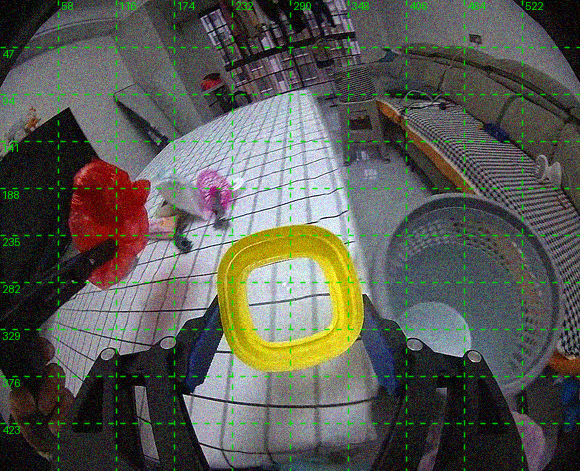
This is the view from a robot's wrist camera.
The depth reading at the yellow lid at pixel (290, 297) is 0.199 m.
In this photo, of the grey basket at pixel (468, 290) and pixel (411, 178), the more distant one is pixel (411, 178).
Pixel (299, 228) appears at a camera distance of 0.117 m.
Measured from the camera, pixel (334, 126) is 2.166 m away.
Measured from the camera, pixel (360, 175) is 1.502 m away.
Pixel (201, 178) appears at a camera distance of 0.306 m.
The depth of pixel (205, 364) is 0.077 m.
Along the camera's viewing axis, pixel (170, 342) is 0.070 m out.
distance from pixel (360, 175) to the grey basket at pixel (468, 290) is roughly 1.341 m
